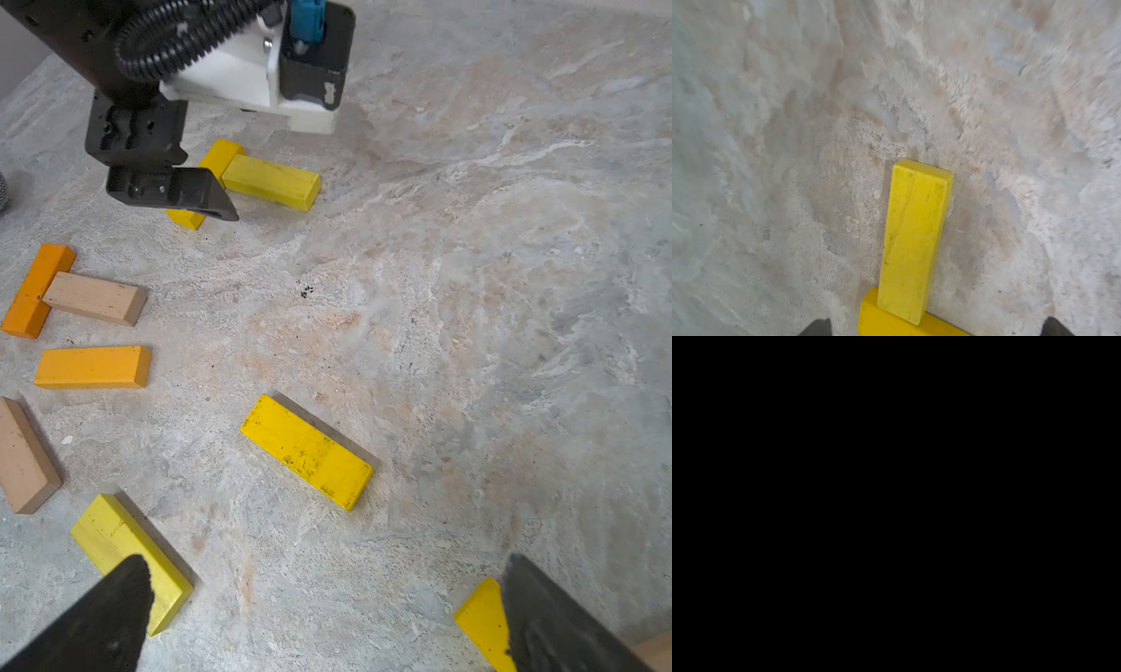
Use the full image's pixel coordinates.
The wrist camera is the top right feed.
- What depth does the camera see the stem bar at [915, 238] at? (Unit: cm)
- around 12.2 cm
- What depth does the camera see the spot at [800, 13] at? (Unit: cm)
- around 13.4 cm
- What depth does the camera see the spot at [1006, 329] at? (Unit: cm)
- around 12.8 cm
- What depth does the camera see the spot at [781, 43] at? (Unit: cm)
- around 14.3 cm
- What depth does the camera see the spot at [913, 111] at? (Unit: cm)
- around 12.0 cm
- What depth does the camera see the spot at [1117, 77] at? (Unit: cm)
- around 8.2 cm
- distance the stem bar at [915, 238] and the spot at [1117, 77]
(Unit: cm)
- around 10.4 cm
